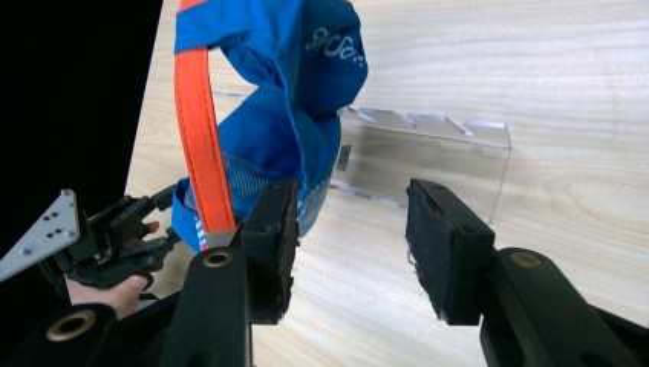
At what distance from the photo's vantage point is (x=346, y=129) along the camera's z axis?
32.9 cm

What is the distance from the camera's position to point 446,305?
0.255 feet

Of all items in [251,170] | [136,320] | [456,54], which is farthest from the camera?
[456,54]

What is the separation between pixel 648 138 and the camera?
0.215 m

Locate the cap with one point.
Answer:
(291, 92)

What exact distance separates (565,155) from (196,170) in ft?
0.807

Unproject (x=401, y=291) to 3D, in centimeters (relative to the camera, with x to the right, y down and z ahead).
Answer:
(6.9, 9.6, 29.5)

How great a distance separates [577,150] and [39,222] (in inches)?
17.59

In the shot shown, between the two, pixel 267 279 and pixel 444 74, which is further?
pixel 444 74

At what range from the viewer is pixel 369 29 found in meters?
0.330

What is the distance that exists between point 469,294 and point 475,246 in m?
0.012

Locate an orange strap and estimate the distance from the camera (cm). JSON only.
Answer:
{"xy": [198, 146], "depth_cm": 13.9}

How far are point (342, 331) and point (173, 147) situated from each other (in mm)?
352

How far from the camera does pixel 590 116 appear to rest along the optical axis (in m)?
0.230

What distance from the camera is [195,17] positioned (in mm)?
147

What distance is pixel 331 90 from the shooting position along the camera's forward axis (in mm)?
186

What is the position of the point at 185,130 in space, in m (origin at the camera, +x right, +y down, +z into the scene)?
(-0.058, -0.022, 0.139)

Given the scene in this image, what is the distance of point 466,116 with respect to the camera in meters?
0.274

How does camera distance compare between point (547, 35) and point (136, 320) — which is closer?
point (136, 320)
